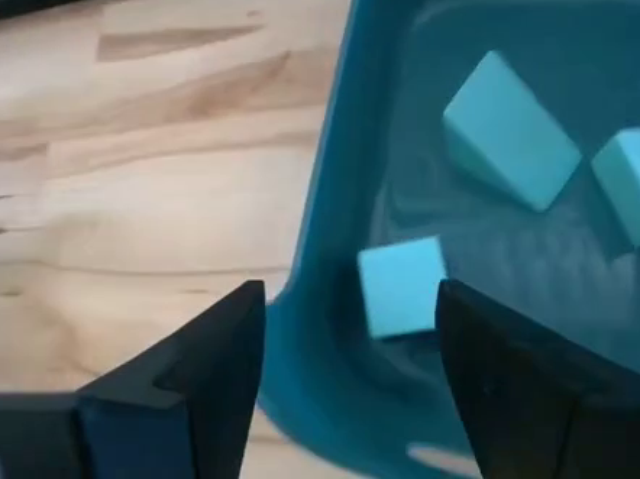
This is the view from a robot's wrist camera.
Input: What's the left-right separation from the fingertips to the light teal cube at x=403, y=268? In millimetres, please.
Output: 23mm right.
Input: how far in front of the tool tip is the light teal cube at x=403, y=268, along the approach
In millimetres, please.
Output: About 57mm.
